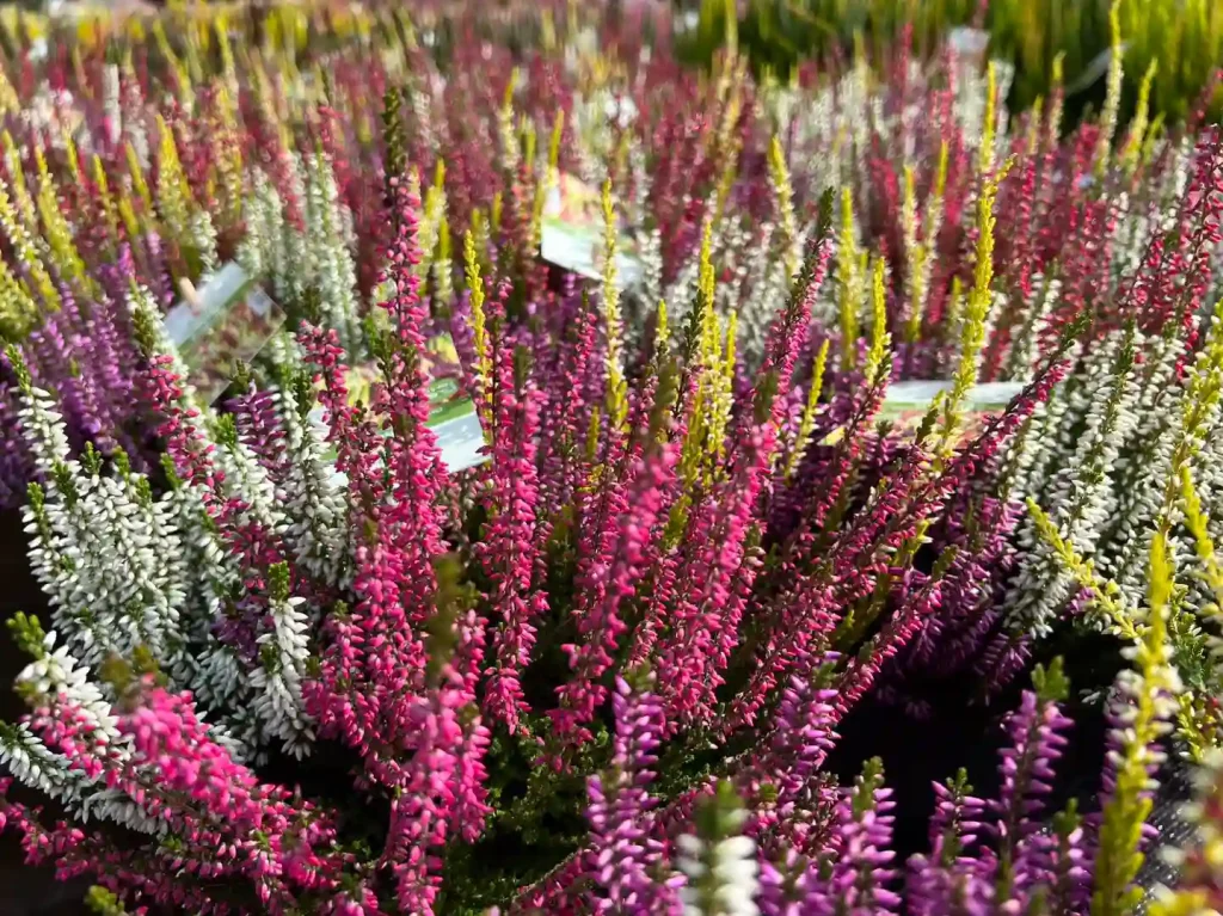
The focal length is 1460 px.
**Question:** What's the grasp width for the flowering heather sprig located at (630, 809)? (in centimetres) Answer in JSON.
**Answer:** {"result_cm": 1.8}

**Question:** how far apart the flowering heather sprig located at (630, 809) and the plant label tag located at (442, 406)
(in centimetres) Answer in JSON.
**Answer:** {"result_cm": 26.0}

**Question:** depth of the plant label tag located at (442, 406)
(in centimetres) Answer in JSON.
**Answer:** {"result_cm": 63.0}

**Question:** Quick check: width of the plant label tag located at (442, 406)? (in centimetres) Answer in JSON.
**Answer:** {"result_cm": 6.2}

